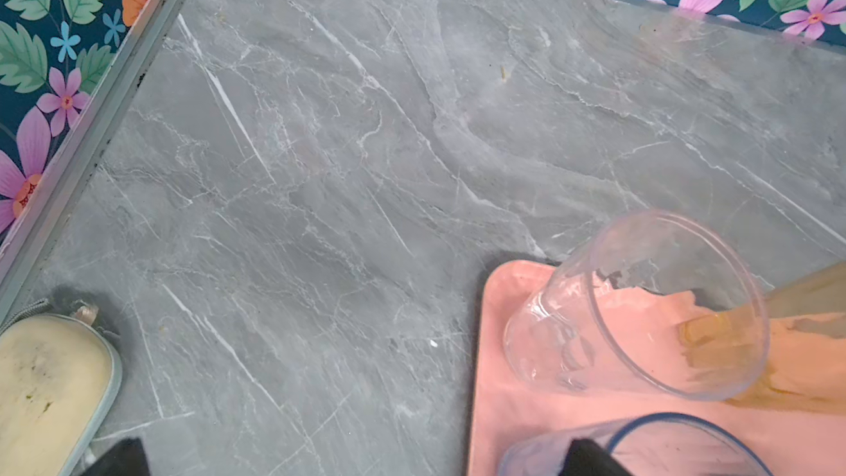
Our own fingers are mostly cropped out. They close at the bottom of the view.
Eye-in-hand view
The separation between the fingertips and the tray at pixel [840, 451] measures 41.9 cm.
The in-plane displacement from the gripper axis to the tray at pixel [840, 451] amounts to 34.4 cm right and 19.3 cm down.
